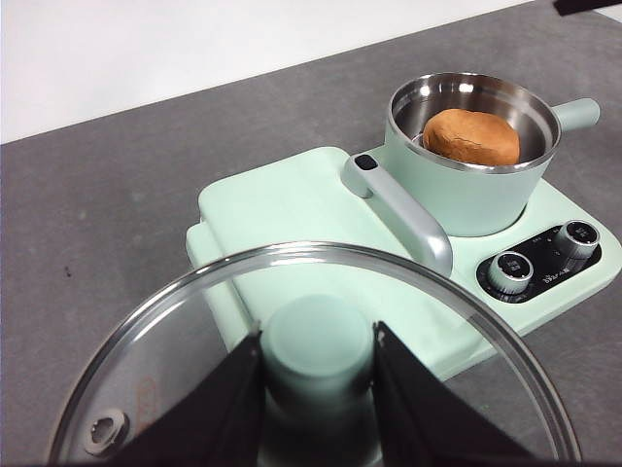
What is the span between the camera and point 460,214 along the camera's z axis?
0.405 m

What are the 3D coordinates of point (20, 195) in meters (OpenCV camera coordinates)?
(-0.367, -0.048, 0.547)

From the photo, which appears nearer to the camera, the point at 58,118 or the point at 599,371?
the point at 599,371

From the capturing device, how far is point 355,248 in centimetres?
19.9

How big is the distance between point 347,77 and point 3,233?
21.15 inches

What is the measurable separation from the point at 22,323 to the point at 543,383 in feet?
1.500

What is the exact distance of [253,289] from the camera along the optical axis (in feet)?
0.645

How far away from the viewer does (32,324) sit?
1.400ft

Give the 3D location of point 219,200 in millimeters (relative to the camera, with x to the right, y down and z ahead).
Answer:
(-94, -31, 417)

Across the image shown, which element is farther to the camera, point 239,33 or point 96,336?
point 239,33

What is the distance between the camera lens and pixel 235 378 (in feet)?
0.301

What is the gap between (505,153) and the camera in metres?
0.398

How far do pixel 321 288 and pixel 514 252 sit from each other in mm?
260

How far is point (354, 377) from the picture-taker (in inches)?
4.14

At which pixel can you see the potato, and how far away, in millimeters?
(470,137), 406 millimeters

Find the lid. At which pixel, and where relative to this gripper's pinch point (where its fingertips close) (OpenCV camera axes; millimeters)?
[185, 378], offset (-51, 25, 44)

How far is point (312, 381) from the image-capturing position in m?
0.103

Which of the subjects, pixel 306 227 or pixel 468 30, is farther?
pixel 468 30

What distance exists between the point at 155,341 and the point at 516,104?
41.9cm
